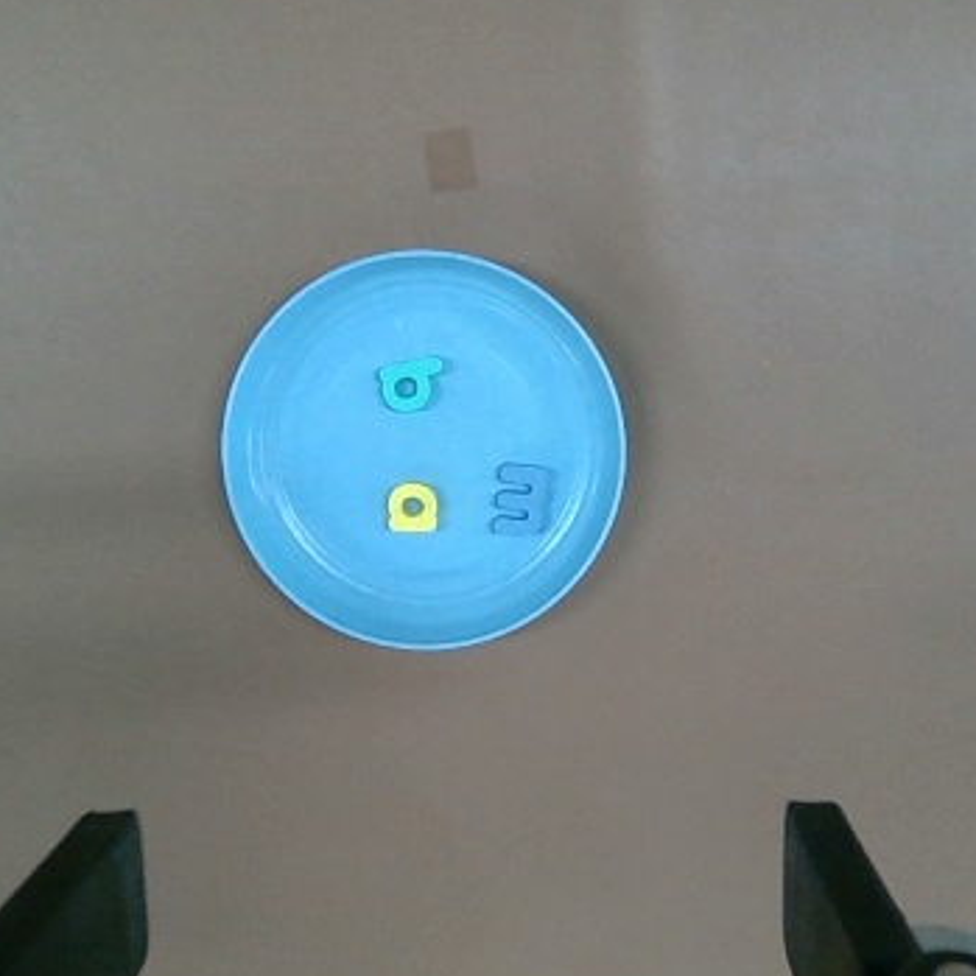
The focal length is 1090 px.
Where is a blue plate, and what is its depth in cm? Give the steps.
Position in the image: (426, 440)
Edge pixels: (225, 450), (625, 450)
Size in the image = 625 − 225 = 400 px
Actual size ≈ 19.6 cm
Depth = focal length × actual size ÷ size in the image = 1090 × 19.6 ÷ 400 = 53.4 cm
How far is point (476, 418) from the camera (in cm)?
55.1
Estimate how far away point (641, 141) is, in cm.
53.9
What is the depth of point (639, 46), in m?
0.533
